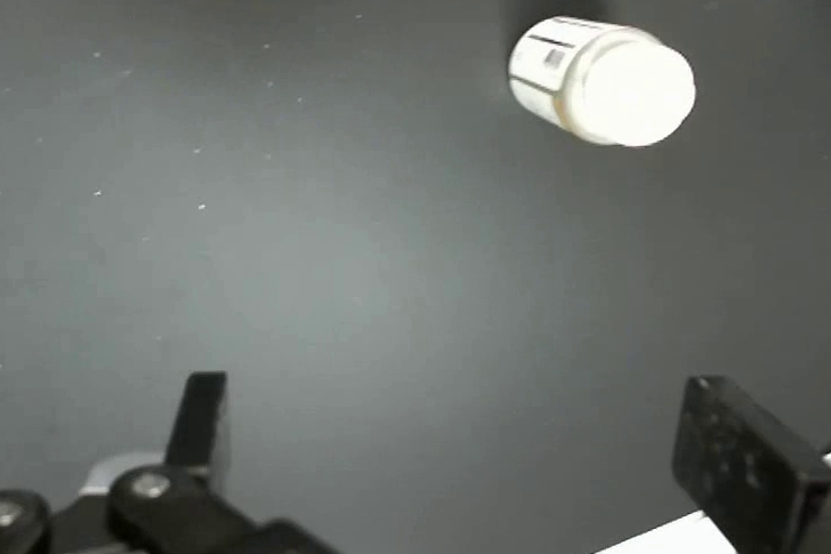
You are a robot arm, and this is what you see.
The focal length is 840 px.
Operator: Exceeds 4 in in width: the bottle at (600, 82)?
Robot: No.
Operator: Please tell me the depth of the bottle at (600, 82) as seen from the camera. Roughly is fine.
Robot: 14 in.
